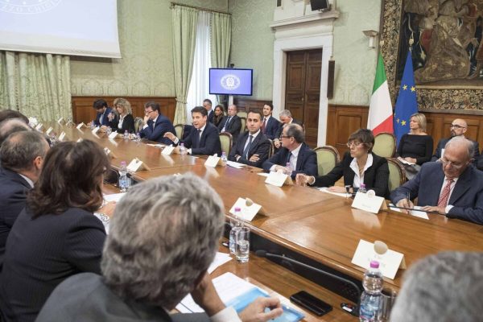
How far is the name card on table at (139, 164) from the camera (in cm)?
311.3
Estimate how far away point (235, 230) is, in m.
1.850
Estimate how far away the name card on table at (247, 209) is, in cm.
198.5
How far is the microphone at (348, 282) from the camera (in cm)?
133.6
